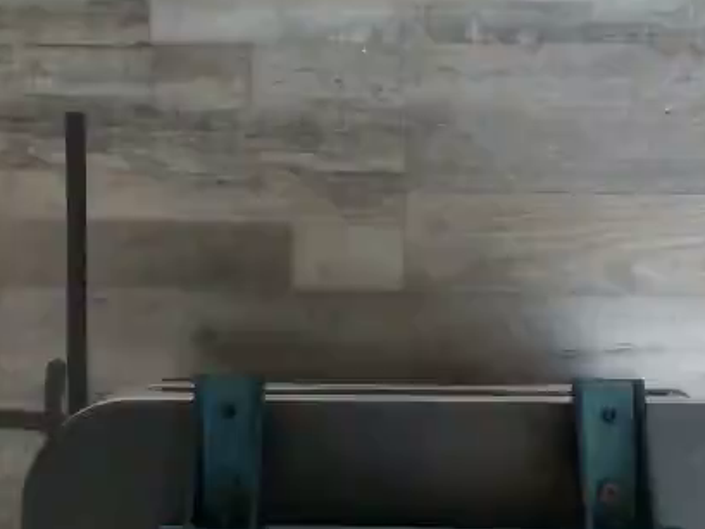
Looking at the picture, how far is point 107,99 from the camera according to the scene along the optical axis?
992mm

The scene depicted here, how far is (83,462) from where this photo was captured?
66.4 cm

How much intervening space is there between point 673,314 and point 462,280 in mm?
200

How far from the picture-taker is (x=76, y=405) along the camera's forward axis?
0.993 meters

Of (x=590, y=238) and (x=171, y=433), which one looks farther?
(x=590, y=238)

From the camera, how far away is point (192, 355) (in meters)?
0.992

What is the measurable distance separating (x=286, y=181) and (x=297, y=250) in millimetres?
67

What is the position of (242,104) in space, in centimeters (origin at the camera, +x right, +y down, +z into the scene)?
(-10.6, -15.4, 99.1)

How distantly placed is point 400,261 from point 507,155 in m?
0.143

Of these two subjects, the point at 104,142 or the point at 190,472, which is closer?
the point at 190,472

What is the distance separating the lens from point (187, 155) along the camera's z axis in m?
0.992

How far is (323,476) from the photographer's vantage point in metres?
0.662

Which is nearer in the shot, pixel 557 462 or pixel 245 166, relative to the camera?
pixel 557 462

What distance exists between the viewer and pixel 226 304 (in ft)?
3.254

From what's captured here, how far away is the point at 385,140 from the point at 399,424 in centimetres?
39.5

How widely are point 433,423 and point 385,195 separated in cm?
36.8

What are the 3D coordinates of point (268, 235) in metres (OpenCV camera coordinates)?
(-0.081, -0.028, 0.991)

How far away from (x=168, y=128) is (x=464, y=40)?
0.970 ft

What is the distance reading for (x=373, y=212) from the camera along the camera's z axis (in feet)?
3.244

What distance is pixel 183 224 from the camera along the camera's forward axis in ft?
3.256

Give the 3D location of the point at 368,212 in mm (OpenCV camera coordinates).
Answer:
(15, -49, 989)
